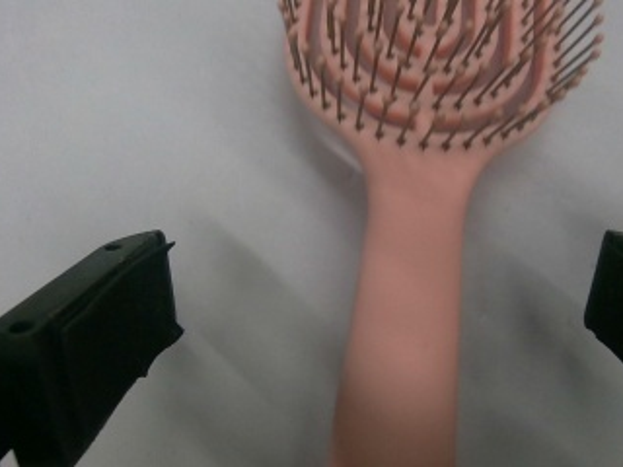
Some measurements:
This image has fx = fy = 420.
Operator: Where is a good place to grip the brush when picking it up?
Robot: Around the handle, away from the bristles.
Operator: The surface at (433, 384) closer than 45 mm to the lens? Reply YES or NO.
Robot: NO.
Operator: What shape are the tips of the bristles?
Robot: The tips look like small rounded beads.
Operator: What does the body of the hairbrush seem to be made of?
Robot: It seems to be made of plastic.
